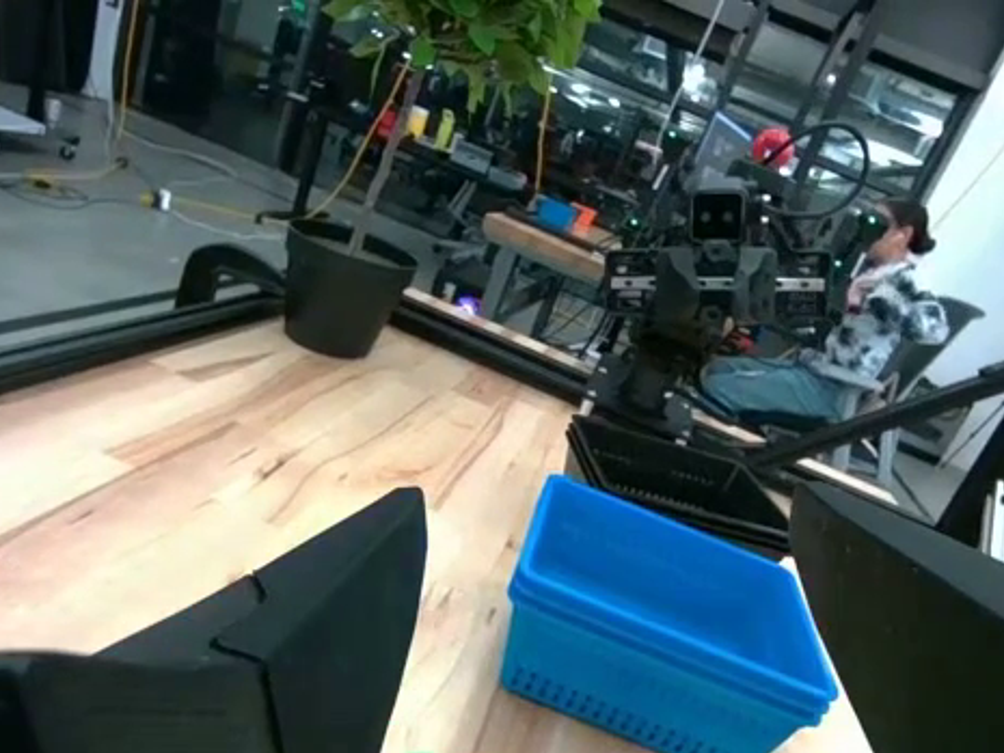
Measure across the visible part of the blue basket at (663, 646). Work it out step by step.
Physical size ≈ 14.3 cm
Edges: (515, 575), (827, 703)
Size in the image = √((827 - 515)² + (703 - 575)²) = 337 px
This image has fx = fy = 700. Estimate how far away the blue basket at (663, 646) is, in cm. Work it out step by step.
Distance = focal length · physical size / size in the image = 700 · 14.3 / 337 = 29.7 cm
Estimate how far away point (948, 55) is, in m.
4.54
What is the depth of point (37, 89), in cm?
353.6
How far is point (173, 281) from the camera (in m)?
2.87
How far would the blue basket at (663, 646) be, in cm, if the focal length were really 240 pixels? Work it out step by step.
Distance = focal length · physical size / size in the image = 240 · 14.3 / 337 = 10.2 cm
